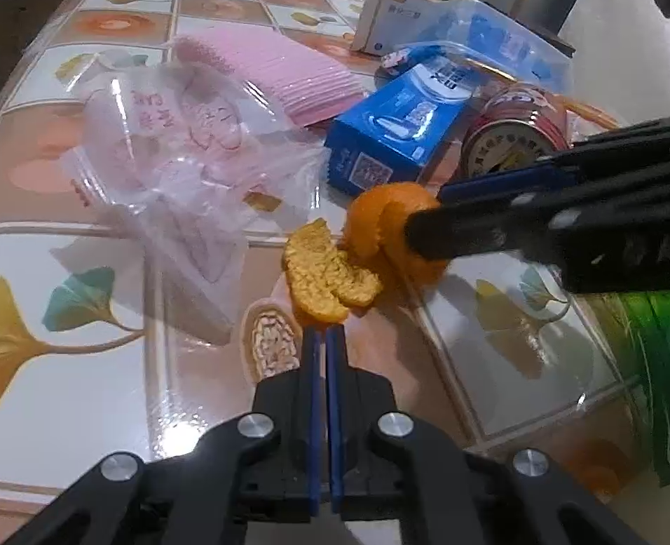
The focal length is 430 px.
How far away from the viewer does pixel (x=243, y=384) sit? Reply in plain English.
The distance from the camera to pixel (x=243, y=384) is 12.5 cm.
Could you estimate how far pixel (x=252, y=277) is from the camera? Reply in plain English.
The z-distance from the camera to pixel (x=252, y=277) is 15.6 cm.
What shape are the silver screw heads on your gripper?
The screw heads are round.
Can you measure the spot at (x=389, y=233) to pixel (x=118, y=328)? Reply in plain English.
Pixel (x=118, y=328) lies at a distance from the spot at (x=389, y=233) of about 10.2 cm.
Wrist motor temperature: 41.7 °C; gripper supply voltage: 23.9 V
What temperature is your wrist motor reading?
My wrist motor is reading 41.7 °C.
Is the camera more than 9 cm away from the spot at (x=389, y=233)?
Yes.
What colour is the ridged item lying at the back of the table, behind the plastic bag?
It is pink.
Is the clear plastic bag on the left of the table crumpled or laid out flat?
The plastic bag is crumpled.
